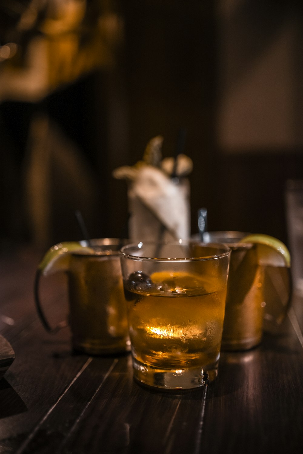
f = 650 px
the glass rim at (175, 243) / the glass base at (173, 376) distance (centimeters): 11.9
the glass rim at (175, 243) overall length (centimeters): 8.8
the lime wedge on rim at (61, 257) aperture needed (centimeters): 2.4
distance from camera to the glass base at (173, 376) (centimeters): 47.4
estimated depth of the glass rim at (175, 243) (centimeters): 54.5
